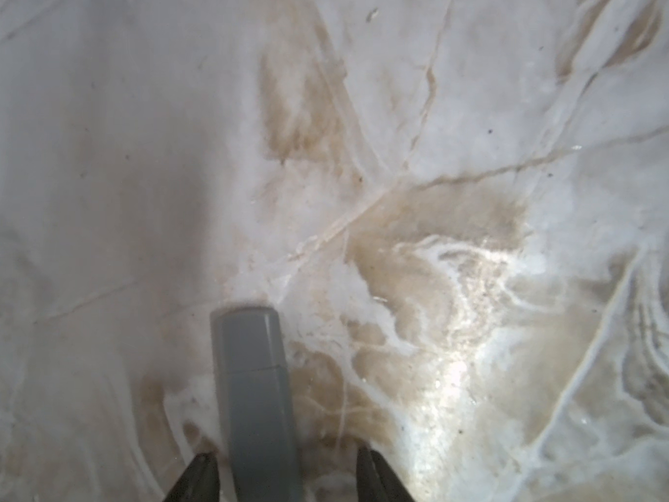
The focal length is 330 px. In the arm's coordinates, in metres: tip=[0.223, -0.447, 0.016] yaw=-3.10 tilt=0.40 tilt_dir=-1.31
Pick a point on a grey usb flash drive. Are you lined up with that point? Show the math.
Grey usb flash drive: at (257, 408)
Going straight down, the gripper lands at: (290, 464)
Offset right in the image ≈ -0.009 m
Offset up in the image ≈ 0.017 m
Image right, in the arm's axes = (cos(yaw), sin(yaw)) = (cos(-3.10), sin(-3.10)) = (-0.999, -0.042)
Image up, in the arm's axes = (-sin(yaw), cos(yaw)) = (0.042, -0.999)
Move = offset right * image right + offset up * image up = -0.009 * (-0.999, -0.042) + 0.017 * (0.042, -0.999) = (0.010, -0.017) m
Goal = tip + move = (0.223, -0.447) + (0.010, -0.017) = (0.233, -0.464) m
Length of the move = sqrt(0.010^2 + (-0.017)^2) = 0.01972 m
Lined up (within 0.02 m)? 0.01972 < 0.02, so yes
